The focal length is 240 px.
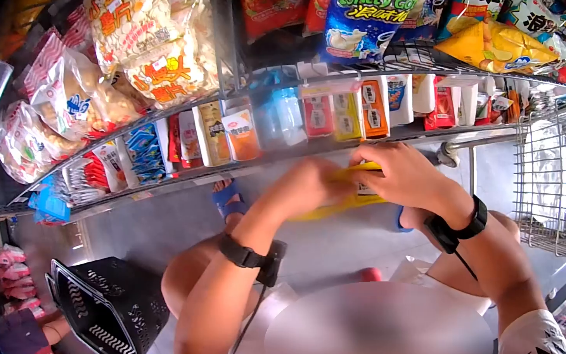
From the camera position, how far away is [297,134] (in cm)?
58.0

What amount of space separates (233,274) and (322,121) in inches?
17.59

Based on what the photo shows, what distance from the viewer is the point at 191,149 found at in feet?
2.071

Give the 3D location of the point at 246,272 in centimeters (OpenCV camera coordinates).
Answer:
(-5.1, 12.2, 28.9)

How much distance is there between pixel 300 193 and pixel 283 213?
0.111 feet

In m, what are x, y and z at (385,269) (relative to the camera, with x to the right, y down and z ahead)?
(0.356, 0.334, 0.751)

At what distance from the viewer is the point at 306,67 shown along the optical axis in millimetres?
538

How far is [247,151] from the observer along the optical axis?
2.067 ft

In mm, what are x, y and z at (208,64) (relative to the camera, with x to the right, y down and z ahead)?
(-129, -182, 348)

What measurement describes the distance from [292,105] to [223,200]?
0.436m

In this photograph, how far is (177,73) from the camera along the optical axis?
0.936ft

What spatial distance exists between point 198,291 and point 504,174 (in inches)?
46.21

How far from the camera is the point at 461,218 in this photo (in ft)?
0.803

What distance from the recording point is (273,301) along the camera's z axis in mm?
425

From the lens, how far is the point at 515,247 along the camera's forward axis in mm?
211

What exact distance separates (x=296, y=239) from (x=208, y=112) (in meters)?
0.491

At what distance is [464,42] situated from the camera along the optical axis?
0.304m

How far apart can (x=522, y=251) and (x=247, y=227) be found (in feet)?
1.315
